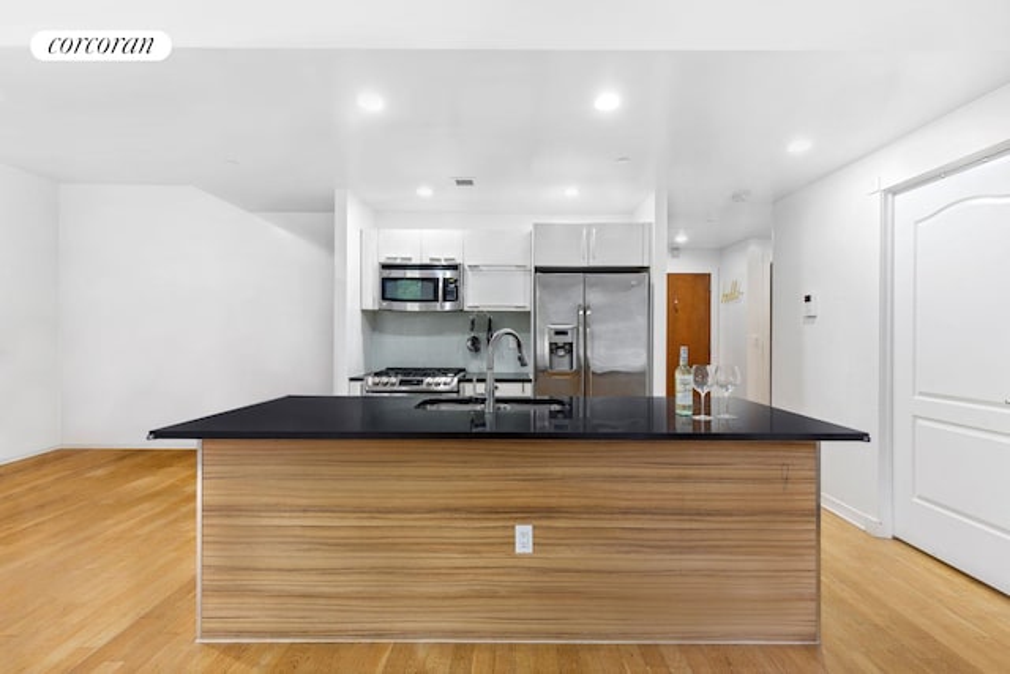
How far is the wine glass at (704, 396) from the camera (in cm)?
240.2
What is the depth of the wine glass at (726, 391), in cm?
236.1
